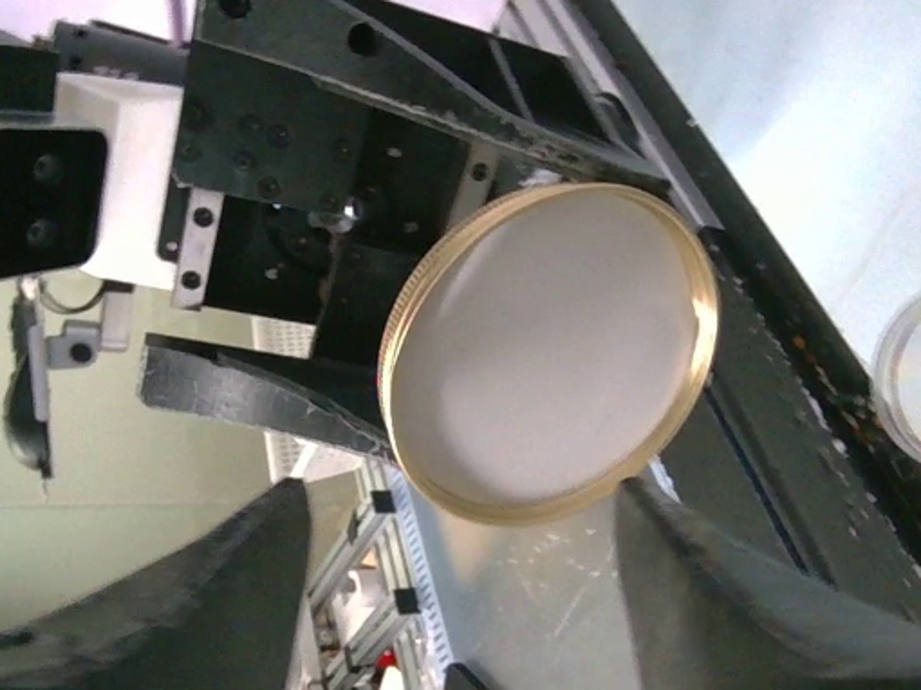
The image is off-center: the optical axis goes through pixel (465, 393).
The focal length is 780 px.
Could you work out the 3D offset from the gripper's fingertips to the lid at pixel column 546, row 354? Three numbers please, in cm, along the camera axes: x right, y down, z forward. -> (2.0, -2.7, 3.6)
